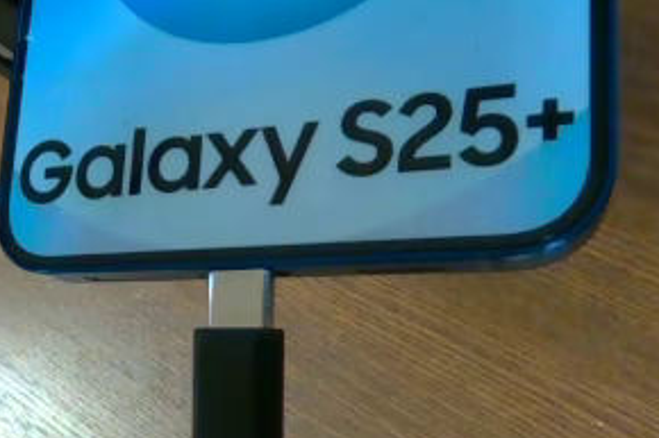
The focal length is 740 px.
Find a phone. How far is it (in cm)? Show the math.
Location: (314, 103)
Edge pixels: (10, 102), (616, 102)
Apparent size = 616 − 10 = 606 px
Physical size ≈ 7.6 cm
Distance from the camera = focal length × physical size / apparent size = 740 × 7.6 / 606 = 9.3 cm
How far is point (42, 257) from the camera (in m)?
0.097
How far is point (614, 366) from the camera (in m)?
0.222
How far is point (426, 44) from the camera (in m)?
0.082
